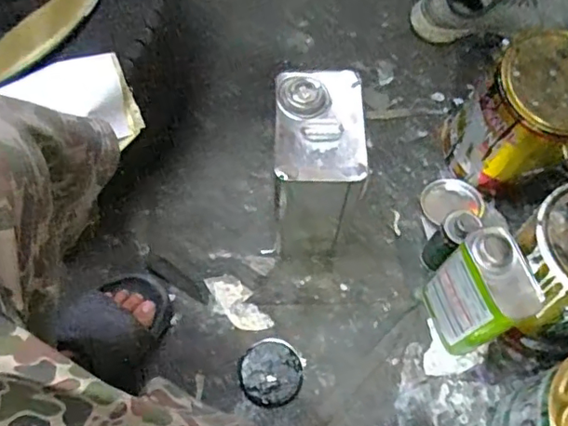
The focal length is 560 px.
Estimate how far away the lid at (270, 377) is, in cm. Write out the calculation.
Edge pixels: (270, 338), (270, 407)
Real size ≈ 9.4 cm
Apparent size = 407 - 338 = 69 px
Depth = focal length * real size / apparent size = 560 * 9.4 / 69 = 76.3 cm
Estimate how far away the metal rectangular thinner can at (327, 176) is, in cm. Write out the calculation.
Edge pixels: (320, 70), (320, 256)
Real size ≈ 25.3 cm
Apparent size = 256 - 70 = 186 px
Depth = focal length * real size / apparent size = 560 * 25.3 / 186 = 76.2 cm
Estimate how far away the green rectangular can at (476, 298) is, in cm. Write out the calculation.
Edge pixels: (430, 318), (526, 261)
Real size ≈ 14.4 cm
Apparent size = sqrt((526 - 430)^2 + (318 - 261)^2) = 112 px
Depth = focal length * real size / apparent size = 560 * 14.4 / 112 = 72.0 cm
